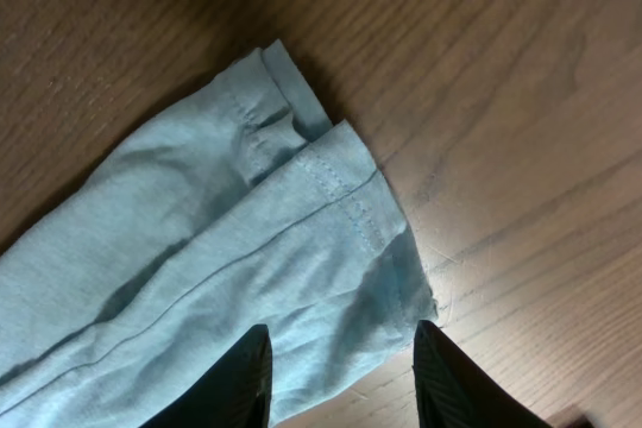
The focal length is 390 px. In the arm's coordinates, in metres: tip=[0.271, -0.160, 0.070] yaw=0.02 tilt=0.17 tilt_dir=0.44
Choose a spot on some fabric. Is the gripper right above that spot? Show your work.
Fabric: at (231, 230)
Spot straight below the gripper: (313, 229)
Offset right in the picture ≈ -0.035 m
Offset up in the picture ≈ 0.002 m
Picture right, in the arm's axes = (cos(yaw), sin(yaw)) = (cos(0.02), sin(0.02)) = (1.000, 0.020)
Picture up, in the arm's axes = (-sin(yaw), cos(yaw)) = (-0.020, 1.000)
Move = offset right * picture right + offset up * picture up = -0.035 * (1.000, 0.020) + 0.002 * (-0.020, 1.000) = (-0.035, 0.001) m
Target = tip + move = (0.271, -0.160) + (-0.035, 0.001) = (0.236, -0.159) m
Distance to move = sqrt((-0.035)^2 + 0.001^2) = 0.035 m
Lined up (within 0.02 m)? 0.035 >= 0.02, so no
